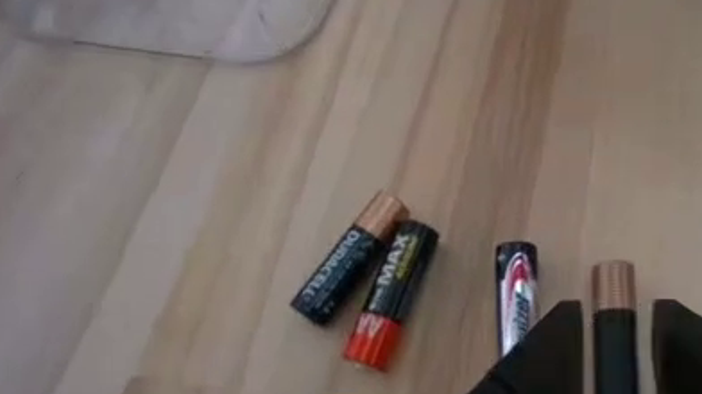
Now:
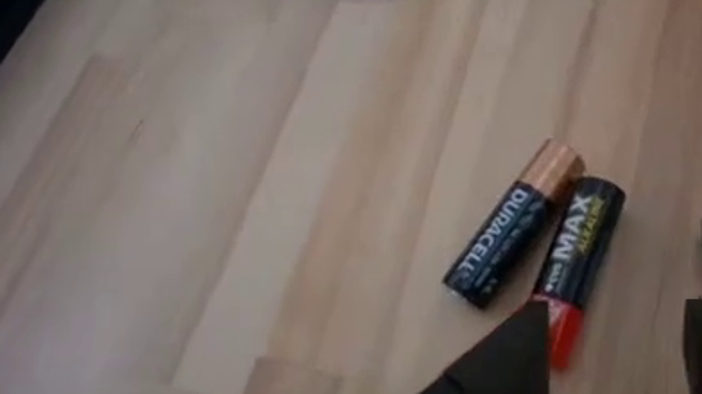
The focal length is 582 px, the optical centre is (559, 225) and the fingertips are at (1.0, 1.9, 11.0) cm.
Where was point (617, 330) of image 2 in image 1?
[429, 338]
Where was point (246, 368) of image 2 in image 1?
[119, 386]
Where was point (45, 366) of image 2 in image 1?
out of view
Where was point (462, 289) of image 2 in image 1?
[305, 310]
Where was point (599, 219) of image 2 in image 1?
[414, 253]
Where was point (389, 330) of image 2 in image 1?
[246, 347]
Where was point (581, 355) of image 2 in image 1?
[400, 359]
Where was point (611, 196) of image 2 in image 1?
[425, 235]
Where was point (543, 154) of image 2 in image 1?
[374, 203]
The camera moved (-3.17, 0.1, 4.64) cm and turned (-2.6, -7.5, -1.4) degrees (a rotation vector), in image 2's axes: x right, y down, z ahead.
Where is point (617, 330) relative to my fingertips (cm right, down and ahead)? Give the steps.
Same point in image 1: (429, 338)
Lens distortion: small
Without the rotation = (429, 338) rotated by (2.6, 7.5, 1.4) degrees = (506, 307)
Parallax in x = 506 - 617 = -111 px
Pixels from centre = 506 - 559 = -53 px
Depth = (focal length · move right - pixels from centre · move ahead) / parallax = (582 · (-3.17) - (-53) · 4.64) / (-111) = (-1844.94 - (-245.92)) / (-111) = -1599.02 / (-111) = 14.4 cm
Right of the camera = (x - centre x) · depth / focal length = (617 - 559) · 14.4 / 582 = 1.4 cm
Down from the camera = (y - centre y) · depth / focal length = (330 - 225) · 14.4 / 582 = 2.6 cm
Offset = (right, down, depth) - fingertips = (1.4, 2.6, 14.4) - (1.0, 1.9, 11.0) = (0.4, 0.7, 3.4) cm
Between the fingers? no
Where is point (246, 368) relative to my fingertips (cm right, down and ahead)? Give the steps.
Same point in image 1: (119, 386)
Lens distortion: small
Without the rotation = (119, 386) rotated by (2.6, 7.5, 1.4) degrees = (229, 337)
Parallax in y = 337 - 368 = -31 px
Pixels from centre = 337 - 225 = 112 px
Depth = (focal length · move down - pixels from centre · move ahead) / parallax = (582 · 0.1 - 112 · 4.64) / (-31) = (58.2 - 519.68) / (-31) = -461.48 / (-31) = 14.9 cm
Right of the camera = (x - centre x) · depth / focal length = (246 - 559) · 14.9 / 582 = -8.0 cm
Down from the camera = (y - centre y) · depth / focal length = (368 - 225) · 14.9 / 582 = 3.7 cm
Offset = (right, down, depth) - fingertips = (-8.0, 3.7, 14.9) - (1.0, 1.9, 11.0) = (-9.0, 1.8, 3.9) cm
Between the fingers? no
